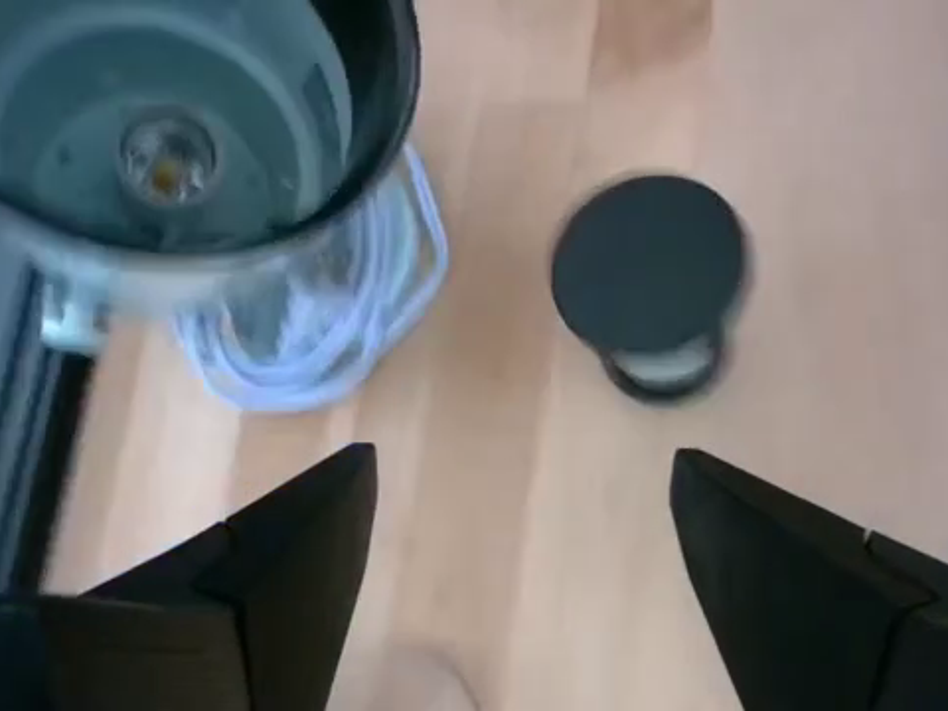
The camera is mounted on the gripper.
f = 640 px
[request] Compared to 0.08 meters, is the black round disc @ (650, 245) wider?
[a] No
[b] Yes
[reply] a
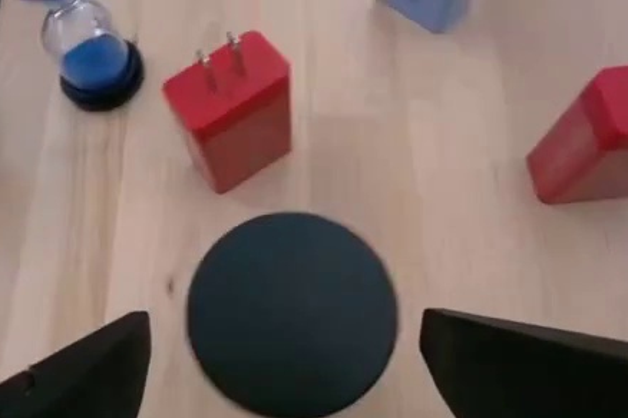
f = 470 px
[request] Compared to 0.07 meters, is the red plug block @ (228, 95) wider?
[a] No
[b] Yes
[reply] a
